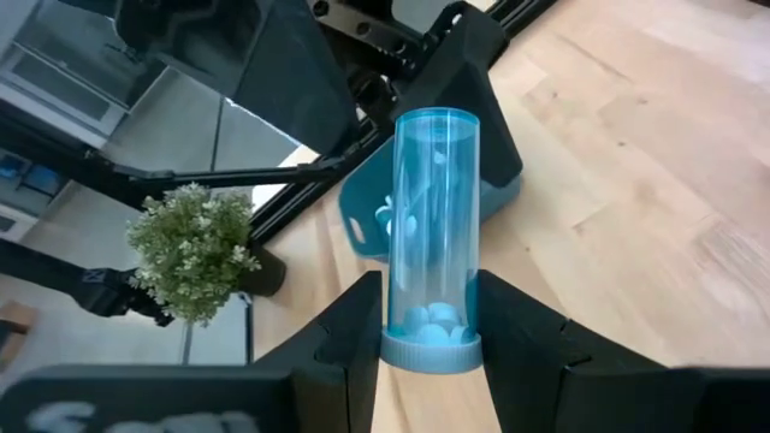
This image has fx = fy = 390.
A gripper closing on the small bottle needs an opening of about 21 mm.
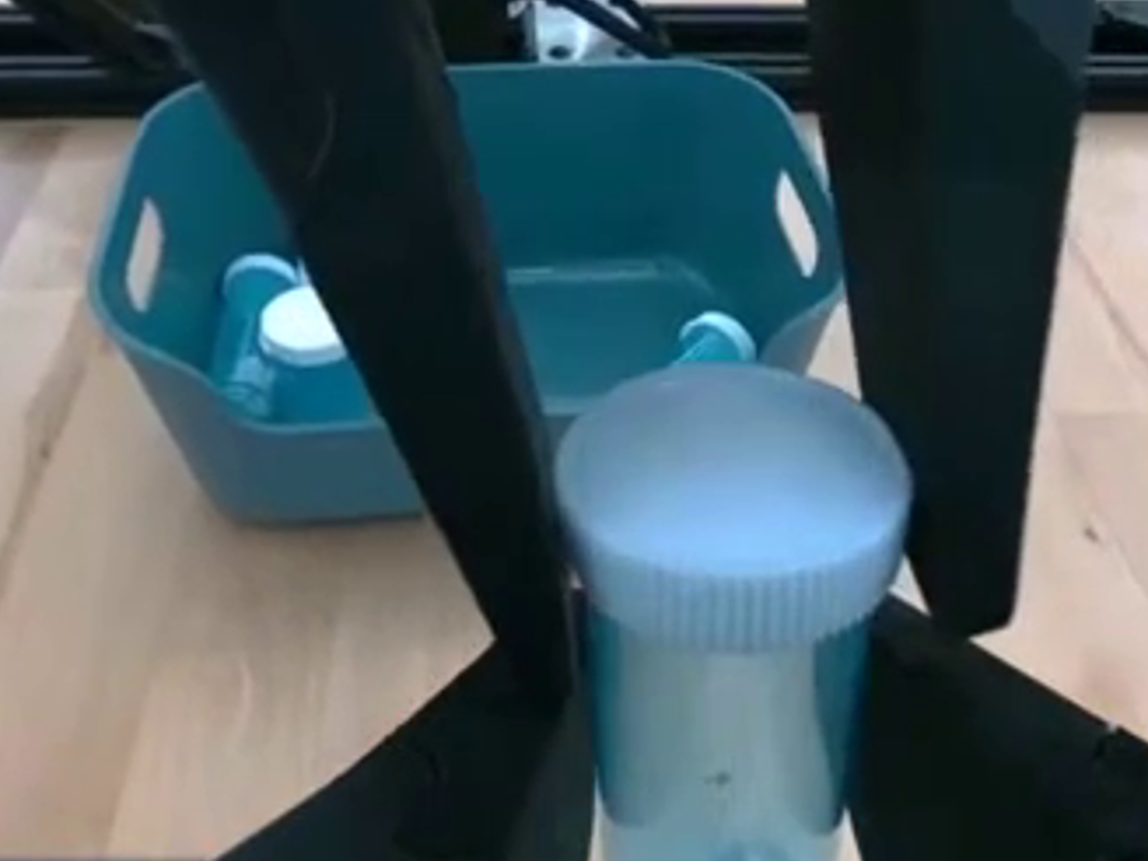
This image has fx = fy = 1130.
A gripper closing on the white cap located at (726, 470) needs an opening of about 24 mm.
